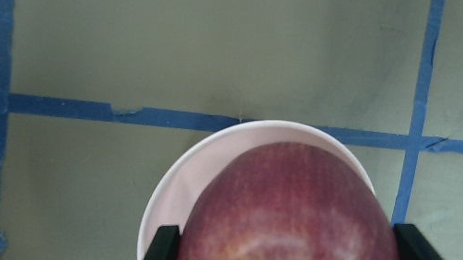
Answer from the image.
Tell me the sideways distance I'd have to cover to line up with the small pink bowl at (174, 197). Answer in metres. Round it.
0.05 m left, more or less.

